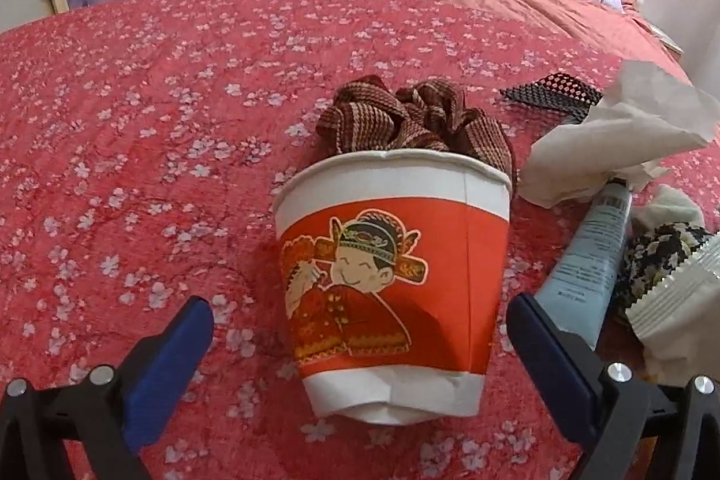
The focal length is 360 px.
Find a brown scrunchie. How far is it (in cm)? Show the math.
Position in the image: (429, 113)
Edge pixels: (333, 104), (509, 143)
Apparent size = √((509 - 333)² + (143 - 104)²) = 180 px
Actual size ≈ 8.7 cm
Depth = focal length × actual size / apparent size = 360 × 8.7 / 180 = 17.4 cm
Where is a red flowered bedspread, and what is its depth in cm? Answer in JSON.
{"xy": [99, 173], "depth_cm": 16.2}
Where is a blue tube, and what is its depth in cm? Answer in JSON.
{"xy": [573, 296], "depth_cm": 12.7}
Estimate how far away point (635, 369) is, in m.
0.118
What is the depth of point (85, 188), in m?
0.155
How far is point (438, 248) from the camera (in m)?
0.103
